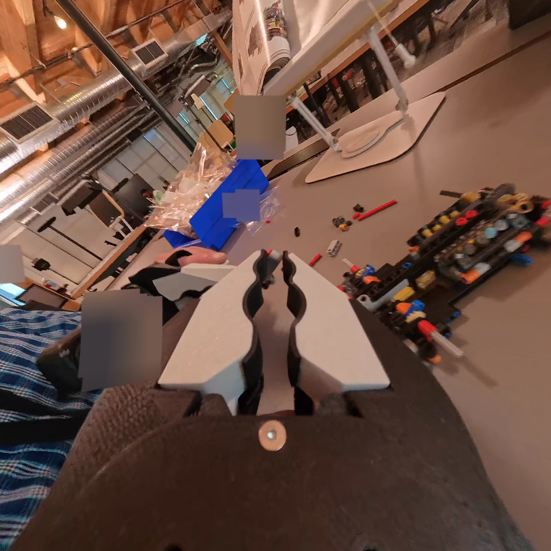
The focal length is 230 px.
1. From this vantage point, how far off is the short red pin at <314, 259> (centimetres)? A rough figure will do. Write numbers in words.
thirty centimetres
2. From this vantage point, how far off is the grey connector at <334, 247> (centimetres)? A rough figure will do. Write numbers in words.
twenty-nine centimetres
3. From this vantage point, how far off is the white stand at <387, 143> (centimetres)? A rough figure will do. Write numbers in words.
thirty-eight centimetres
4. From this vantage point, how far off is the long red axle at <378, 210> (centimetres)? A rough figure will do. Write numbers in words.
twenty-nine centimetres
